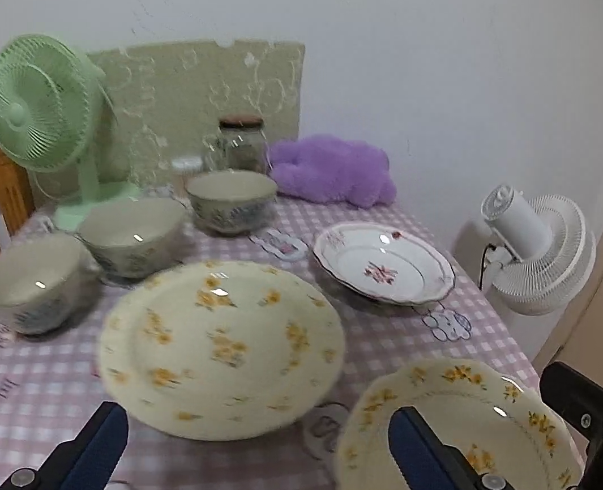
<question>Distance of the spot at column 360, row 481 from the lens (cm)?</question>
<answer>18.1</answer>
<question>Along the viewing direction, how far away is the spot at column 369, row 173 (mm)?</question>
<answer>603</answer>
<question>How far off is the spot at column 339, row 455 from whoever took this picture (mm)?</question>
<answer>184</answer>
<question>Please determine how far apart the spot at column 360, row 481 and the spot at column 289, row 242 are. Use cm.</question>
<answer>33.7</answer>
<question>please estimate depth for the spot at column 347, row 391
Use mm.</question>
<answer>272</answer>
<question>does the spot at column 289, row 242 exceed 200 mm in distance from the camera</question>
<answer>Yep</answer>
